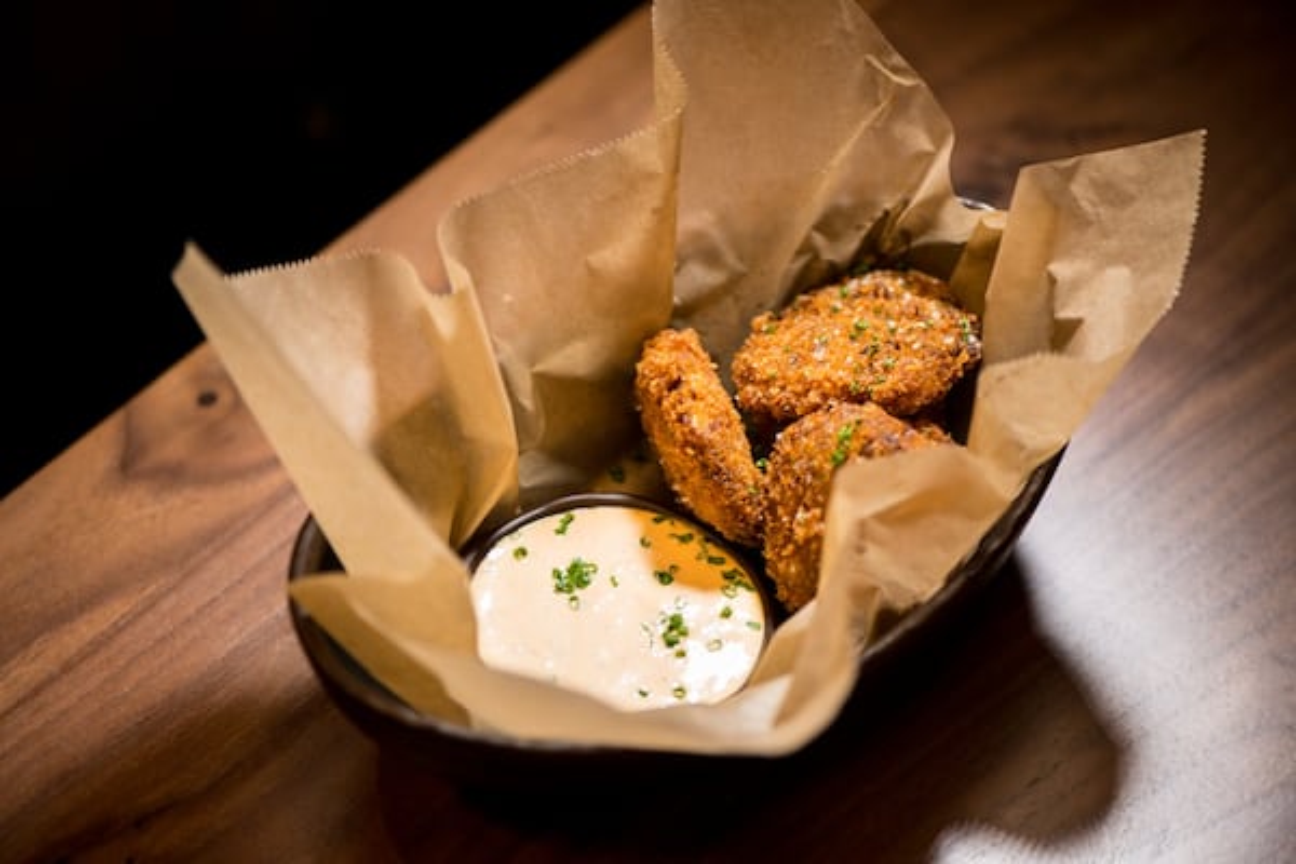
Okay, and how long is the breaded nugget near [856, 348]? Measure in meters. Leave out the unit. 0.065
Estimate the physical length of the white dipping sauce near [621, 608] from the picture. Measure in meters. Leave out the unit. 0.071
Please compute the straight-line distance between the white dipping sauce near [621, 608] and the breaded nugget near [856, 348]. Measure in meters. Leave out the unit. 0.095
